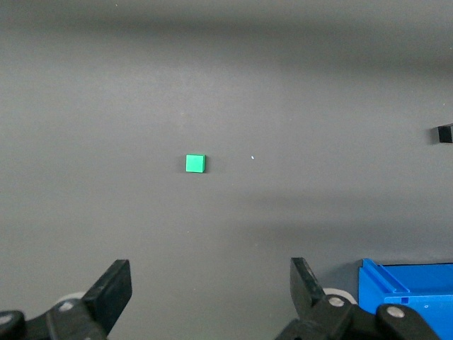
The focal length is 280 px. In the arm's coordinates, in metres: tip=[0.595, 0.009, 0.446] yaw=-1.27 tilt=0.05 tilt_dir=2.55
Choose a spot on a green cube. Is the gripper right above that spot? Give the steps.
Green cube: at (194, 161)
Going straight down, the gripper lands at: (232, 176)
Offset right in the image ≈ -0.080 m
Offset up in the image ≈ 0.037 m
Image right, in the arm's axes = (cos(yaw), sin(yaw)) = (cos(-1.27), sin(-1.27)) = (0.296, -0.955)
Image up, in the arm's axes = (-sin(yaw), cos(yaw)) = (0.955, 0.296)
Move = offset right × image right + offset up × image up = -0.080 × (0.296, -0.955) + 0.037 × (0.955, 0.296) = (0.012, 0.087) m
Goal = tip + move = (0.595, 0.009) + (0.012, 0.087) = (0.607, 0.096) m
Length of the move = √(0.012² + 0.087²) = 0.088 m
Lined up (within 0.02 m)? 0.088 ≥ 0.02, so no
